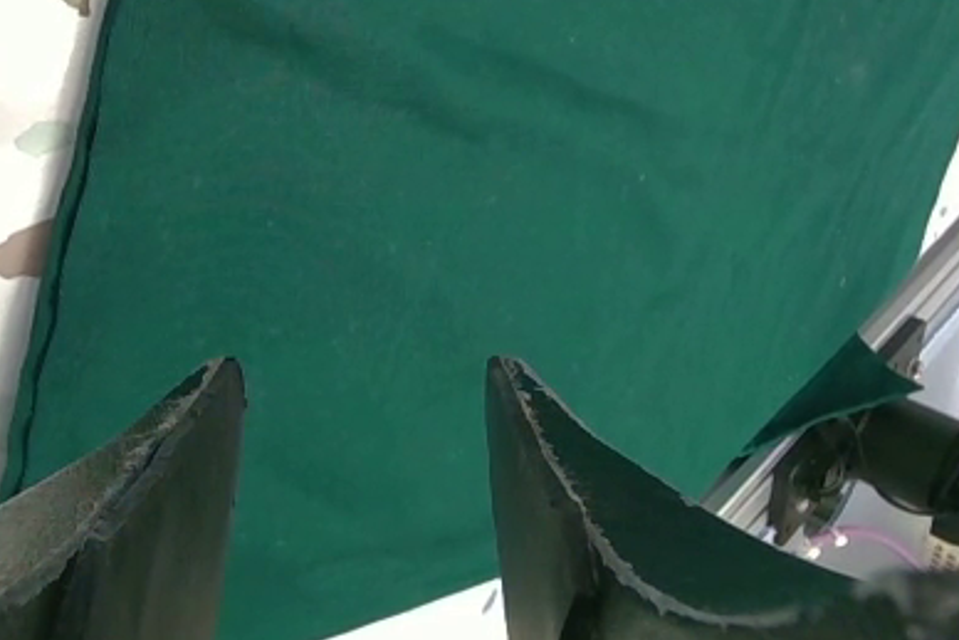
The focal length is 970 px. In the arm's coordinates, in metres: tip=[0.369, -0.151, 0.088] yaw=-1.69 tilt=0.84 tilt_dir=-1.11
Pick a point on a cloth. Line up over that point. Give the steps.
Cloth: at (582, 75)
Spot straight below the gripper: (137, 223)
Offset right in the picture ≈ 0.149 m
Offset up in the picture ≈ 0.002 m
Picture right, in the arm's axes = (cos(yaw), sin(yaw)) = (cos(-1.69), sin(-1.69)) = (-0.119, -0.993)
Picture up, in the arm's axes = (-sin(yaw), cos(yaw)) = (0.993, -0.119)
Move = offset right × picture right + offset up × picture up = 0.149 × (-0.119, -0.993) + 0.002 × (0.993, -0.119) = (-0.016, -0.148) m
Goal = tip + move = (0.369, -0.151) + (-0.016, -0.148) = (0.353, -0.299) m
Distance to move = √((-0.016)² + (-0.148)²) = 0.149 m
Lined up to begin with (within 0.02 m)? 0.149 ≥ 0.02, so no
